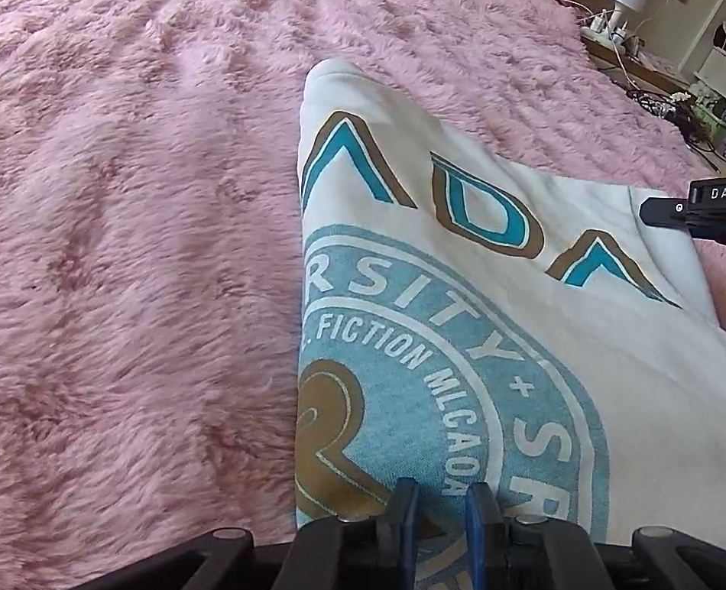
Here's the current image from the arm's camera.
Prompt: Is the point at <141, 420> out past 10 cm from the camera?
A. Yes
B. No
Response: A

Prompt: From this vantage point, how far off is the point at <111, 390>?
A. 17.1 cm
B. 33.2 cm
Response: A

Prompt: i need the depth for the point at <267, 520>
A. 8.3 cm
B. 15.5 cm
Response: B

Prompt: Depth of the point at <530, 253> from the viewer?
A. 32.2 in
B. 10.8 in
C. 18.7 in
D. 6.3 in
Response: B

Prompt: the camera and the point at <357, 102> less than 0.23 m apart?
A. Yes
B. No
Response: B

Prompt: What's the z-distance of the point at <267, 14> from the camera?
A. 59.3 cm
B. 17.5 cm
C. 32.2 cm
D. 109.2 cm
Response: A

